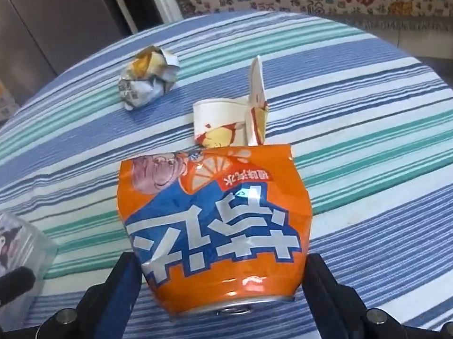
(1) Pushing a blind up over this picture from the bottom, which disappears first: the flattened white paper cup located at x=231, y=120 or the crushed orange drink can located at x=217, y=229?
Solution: the crushed orange drink can
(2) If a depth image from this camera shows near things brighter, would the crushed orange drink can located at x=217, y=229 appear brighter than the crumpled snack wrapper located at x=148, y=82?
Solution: yes
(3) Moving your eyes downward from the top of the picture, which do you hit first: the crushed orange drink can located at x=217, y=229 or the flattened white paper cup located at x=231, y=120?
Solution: the flattened white paper cup
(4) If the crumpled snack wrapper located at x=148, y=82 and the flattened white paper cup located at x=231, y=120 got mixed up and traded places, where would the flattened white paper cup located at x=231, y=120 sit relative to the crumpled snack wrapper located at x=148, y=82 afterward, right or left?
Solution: left
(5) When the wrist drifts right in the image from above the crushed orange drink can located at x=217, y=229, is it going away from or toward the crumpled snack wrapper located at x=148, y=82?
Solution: away from
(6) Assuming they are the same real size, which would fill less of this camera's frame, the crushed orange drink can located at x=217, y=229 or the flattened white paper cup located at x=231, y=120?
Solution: the flattened white paper cup
